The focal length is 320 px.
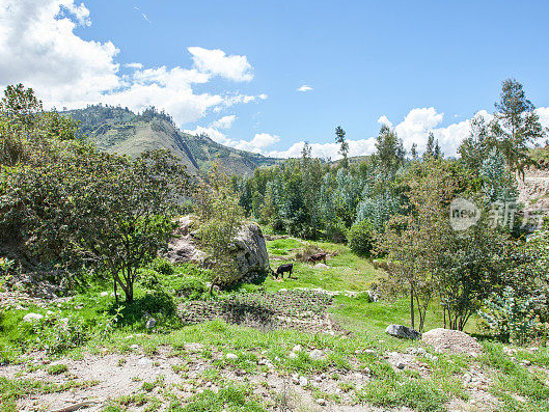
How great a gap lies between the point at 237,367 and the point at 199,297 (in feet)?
29.0

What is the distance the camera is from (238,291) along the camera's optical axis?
57.7ft

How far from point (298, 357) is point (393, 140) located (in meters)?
61.5

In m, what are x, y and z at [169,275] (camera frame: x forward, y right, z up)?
(17.89, -5.94, -3.96)

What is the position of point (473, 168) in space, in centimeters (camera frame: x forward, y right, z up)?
(4630, 2770, 507)

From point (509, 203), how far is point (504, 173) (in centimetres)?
390

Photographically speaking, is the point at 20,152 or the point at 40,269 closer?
the point at 40,269

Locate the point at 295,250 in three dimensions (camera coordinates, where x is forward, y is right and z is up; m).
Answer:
(36.99, 2.28, -5.22)

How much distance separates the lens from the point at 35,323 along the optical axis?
9425 mm

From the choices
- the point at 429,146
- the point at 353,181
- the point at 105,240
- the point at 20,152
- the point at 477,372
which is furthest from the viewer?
the point at 429,146

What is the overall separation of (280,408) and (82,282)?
482 inches

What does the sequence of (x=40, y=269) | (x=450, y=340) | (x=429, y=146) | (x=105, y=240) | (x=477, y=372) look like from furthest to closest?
1. (x=429, y=146)
2. (x=40, y=269)
3. (x=105, y=240)
4. (x=450, y=340)
5. (x=477, y=372)

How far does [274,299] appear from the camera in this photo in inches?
620

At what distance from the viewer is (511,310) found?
39.5ft

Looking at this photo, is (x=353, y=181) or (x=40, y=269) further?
(x=353, y=181)

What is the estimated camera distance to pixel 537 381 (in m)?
7.14

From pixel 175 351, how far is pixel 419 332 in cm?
986

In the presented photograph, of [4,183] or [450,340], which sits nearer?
[450,340]

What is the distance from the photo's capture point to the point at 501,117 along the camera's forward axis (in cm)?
4418

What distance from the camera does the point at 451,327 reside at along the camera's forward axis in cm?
1459

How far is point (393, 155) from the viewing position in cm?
6398

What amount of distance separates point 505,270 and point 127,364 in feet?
45.3

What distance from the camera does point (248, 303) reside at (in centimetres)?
1441
